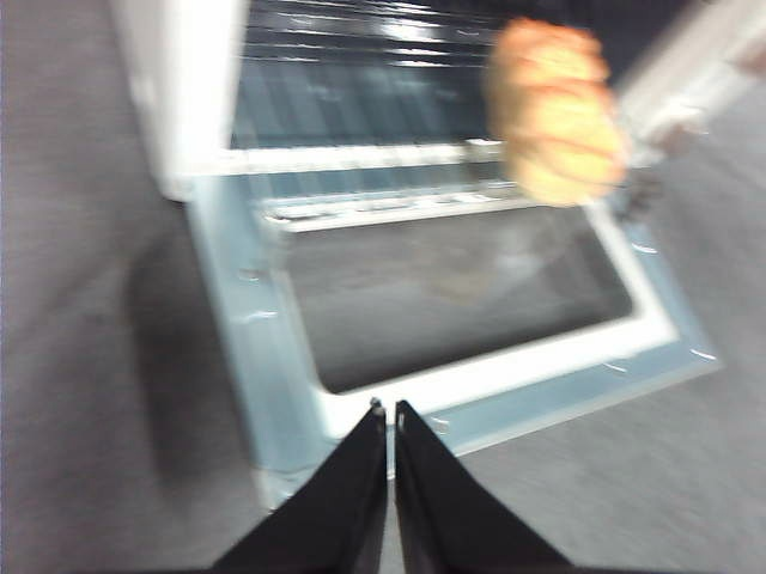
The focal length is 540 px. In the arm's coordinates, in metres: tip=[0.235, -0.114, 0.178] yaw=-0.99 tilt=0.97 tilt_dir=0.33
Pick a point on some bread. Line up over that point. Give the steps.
Bread: at (557, 114)
Where the gripper would land: (283, 510)
Gap right in the image ≈ 0.101 m
Gap up in the image ≈ 0.175 m
Image right, in the arm's axes = (cos(yaw), sin(yaw)) = (cos(-0.99), sin(-0.99)) = (0.549, -0.836)
Image up, in the arm's axes = (-sin(yaw), cos(yaw)) = (0.836, 0.549)
Move = gap right × image right + gap up × image up = 0.101 × (0.549, -0.836) + 0.175 × (0.836, 0.549) = (0.202, 0.012) m
Target = tip + move = (0.235, -0.114) + (0.202, 0.012) = (0.437, -0.102) m
Length of the move = √(0.202² + 0.012²) = 0.202 m
Lined up already (within 0.02 m)? 0.202 ≥ 0.02, so no
